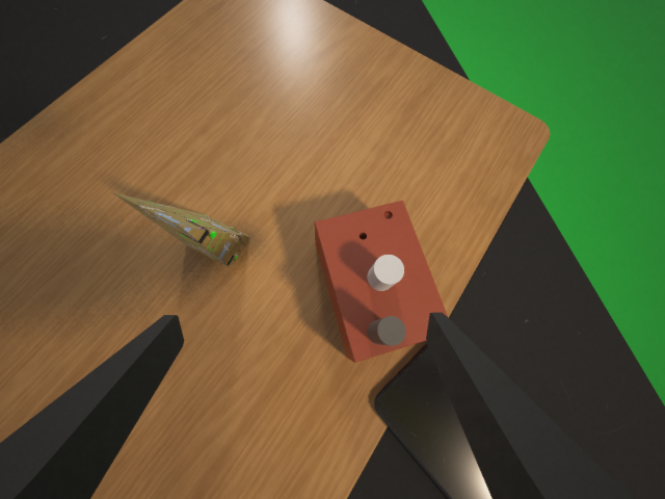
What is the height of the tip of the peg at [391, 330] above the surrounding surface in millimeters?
36
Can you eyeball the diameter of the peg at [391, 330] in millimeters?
16
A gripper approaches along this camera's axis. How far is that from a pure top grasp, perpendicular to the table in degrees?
17
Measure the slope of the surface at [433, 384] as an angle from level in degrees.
0
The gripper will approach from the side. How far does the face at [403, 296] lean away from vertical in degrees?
90
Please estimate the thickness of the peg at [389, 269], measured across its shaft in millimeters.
19
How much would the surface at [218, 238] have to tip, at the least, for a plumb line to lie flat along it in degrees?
0
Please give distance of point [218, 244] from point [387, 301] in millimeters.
129
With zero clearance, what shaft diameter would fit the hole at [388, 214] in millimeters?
7
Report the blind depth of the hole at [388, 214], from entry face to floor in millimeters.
3
